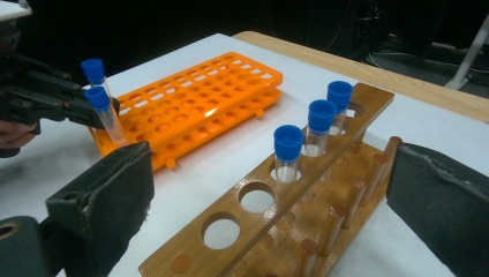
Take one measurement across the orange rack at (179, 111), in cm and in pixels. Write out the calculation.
Real span ≈ 20.9 cm
Edges: (128, 140), (281, 74)
Apparent span = √((281 − 128)² + (140 − 74)²) = 167 px
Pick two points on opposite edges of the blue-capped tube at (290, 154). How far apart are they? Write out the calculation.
Real span ≈ 1.3 cm
Edges: (276, 154), (299, 154)
Apparent span = 299 − 276 = 23 px
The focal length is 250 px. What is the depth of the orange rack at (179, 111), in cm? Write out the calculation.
Distance = focal length × real span ÷ apparent span = 250 × 20.9 ÷ 167 = 31.3 cm
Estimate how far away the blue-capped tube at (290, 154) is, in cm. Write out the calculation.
Distance = focal length × real span ÷ apparent span = 250 × 1.3 ÷ 23 = 14.1 cm
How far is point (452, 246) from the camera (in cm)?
6.5
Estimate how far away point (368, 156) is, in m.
0.264
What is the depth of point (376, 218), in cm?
22.8
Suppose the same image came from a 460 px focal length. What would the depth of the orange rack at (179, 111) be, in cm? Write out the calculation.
Distance = focal length × real span ÷ apparent span = 460 × 20.9 ÷ 167 = 57.6 cm
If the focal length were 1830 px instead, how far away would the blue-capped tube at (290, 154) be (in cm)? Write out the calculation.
Distance = focal length × real span ÷ apparent span = 1830 × 1.3 ÷ 23 = 103.4 cm
